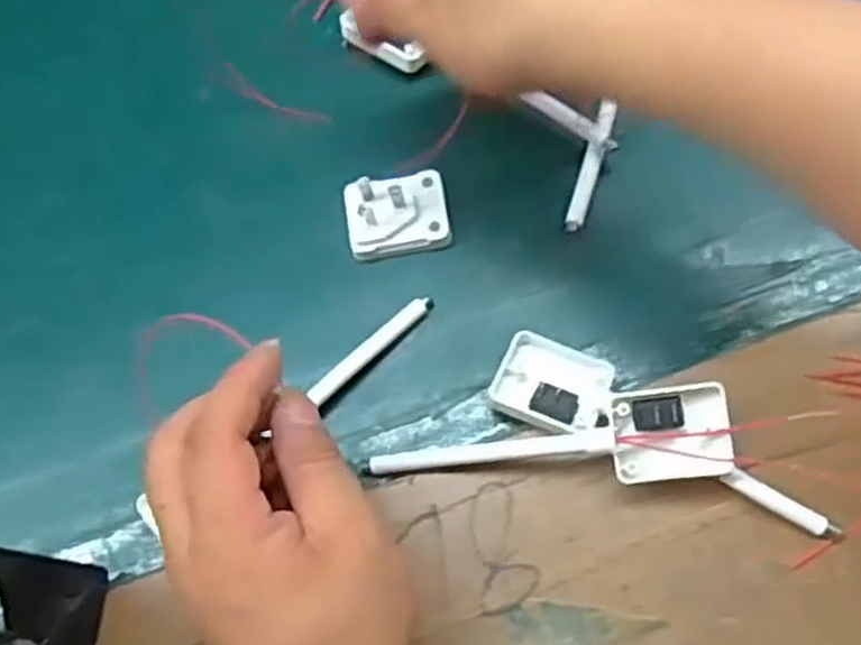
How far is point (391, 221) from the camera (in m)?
0.42
